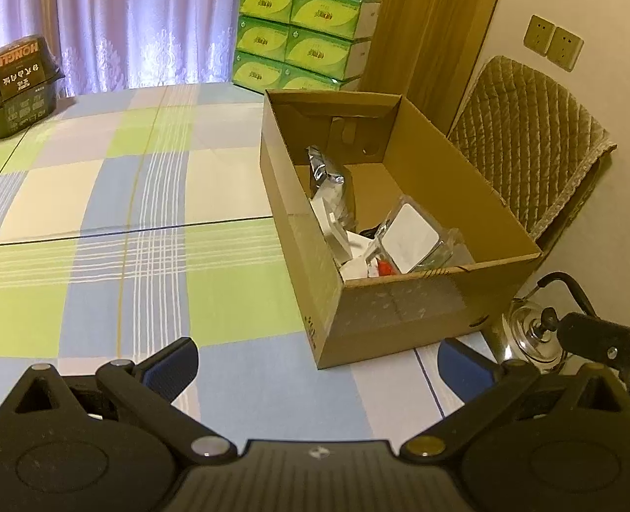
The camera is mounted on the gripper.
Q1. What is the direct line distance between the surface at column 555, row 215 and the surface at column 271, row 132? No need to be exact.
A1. 613mm

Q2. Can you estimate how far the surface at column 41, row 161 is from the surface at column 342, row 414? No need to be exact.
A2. 608mm

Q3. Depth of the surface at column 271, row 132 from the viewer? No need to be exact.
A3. 419mm

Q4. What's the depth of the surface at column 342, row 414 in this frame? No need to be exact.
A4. 317mm

